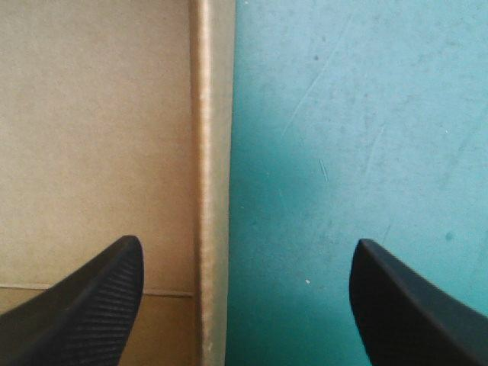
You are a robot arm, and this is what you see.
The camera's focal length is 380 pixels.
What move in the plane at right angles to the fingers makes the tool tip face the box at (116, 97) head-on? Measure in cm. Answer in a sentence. Relative to where the gripper currently aims, the box at (116, 97) lies 6.6 cm to the left and 3.8 cm up.
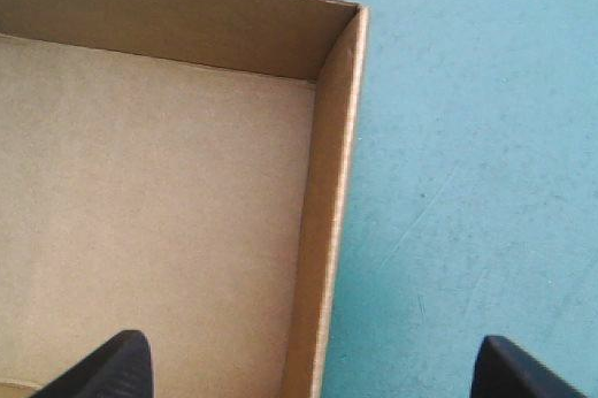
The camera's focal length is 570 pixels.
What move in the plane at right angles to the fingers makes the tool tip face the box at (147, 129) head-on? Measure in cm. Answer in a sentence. Relative to where the gripper currently aims, the box at (147, 129) lies 8.3 cm to the left and 1.5 cm up.
